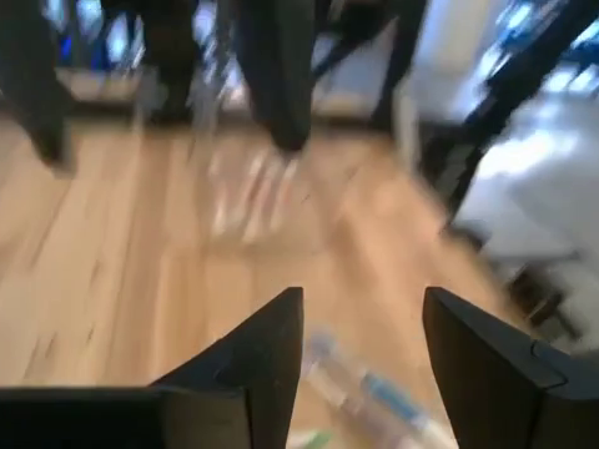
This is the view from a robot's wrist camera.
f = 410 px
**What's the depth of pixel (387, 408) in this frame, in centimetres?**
around 31.7 centimetres

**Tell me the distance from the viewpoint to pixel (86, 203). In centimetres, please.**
around 48.0 centimetres

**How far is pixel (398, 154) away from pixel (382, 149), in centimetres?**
around 3.0 centimetres

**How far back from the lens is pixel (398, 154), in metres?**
around 0.688 metres

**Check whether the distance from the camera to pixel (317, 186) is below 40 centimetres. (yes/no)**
no

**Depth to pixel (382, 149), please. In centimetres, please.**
around 69.9 centimetres

